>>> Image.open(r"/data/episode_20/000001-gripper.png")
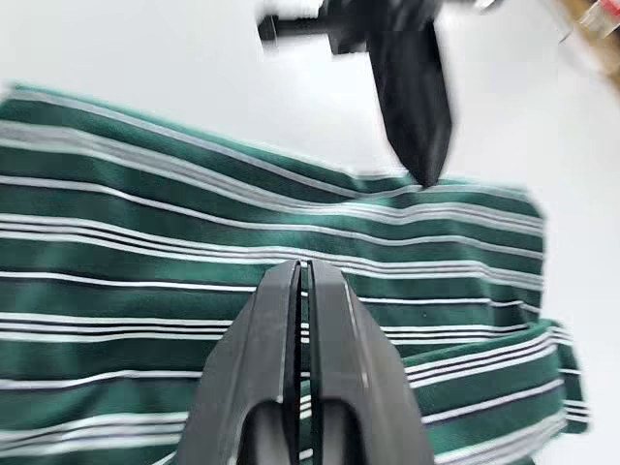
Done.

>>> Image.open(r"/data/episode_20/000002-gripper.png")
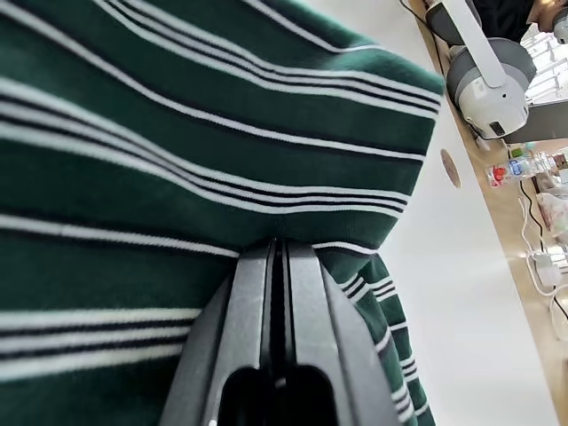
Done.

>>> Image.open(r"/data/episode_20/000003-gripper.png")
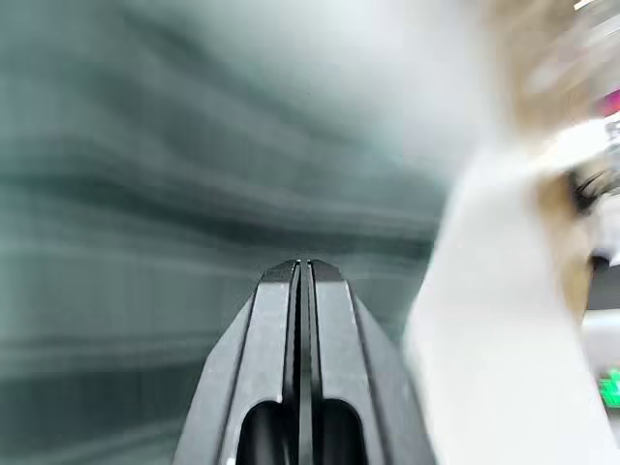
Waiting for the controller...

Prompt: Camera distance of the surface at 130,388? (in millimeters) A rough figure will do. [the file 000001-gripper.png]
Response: About 124 mm from the camera.

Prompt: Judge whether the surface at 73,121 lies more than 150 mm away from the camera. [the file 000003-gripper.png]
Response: no

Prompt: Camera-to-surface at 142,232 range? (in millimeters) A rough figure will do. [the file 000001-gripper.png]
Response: Looks like 145 mm.

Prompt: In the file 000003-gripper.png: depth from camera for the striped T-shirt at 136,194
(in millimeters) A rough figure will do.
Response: 94 mm from the camera.

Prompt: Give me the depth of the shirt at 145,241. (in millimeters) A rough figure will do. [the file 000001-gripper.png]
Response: Roughly 145 mm from the viewpoint.

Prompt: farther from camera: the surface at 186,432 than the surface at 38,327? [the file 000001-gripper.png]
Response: no

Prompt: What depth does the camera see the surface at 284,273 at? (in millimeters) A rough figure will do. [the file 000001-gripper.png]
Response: About 83 mm from the camera.

